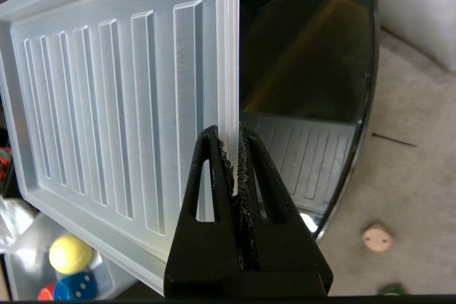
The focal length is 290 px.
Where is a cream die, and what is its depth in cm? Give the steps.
Location: (378, 237)
Edges: (368, 247), (387, 228)
Size in pixels = √((387 − 368)² + (247 − 228)²) = 27 px
Actual size ≈ 5.6 cm
Distance from the camera = focal length × actual size / size in pixels = 290 × 5.6 / 27 = 60.1 cm
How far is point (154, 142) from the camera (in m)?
0.197
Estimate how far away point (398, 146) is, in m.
0.587
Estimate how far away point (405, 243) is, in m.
0.568
